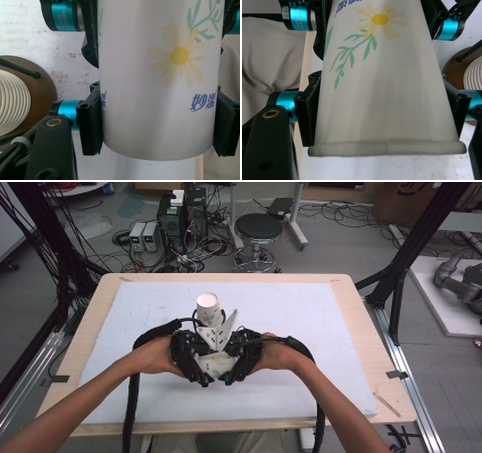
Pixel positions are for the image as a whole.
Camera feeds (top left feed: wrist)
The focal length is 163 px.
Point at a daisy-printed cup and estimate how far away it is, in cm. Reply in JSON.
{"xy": [159, 86], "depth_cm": 5.4}
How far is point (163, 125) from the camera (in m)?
0.057
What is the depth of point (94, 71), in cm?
20.6
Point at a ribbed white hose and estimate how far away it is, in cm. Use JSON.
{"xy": [2, 103], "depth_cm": 14.0}
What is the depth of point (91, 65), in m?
0.206
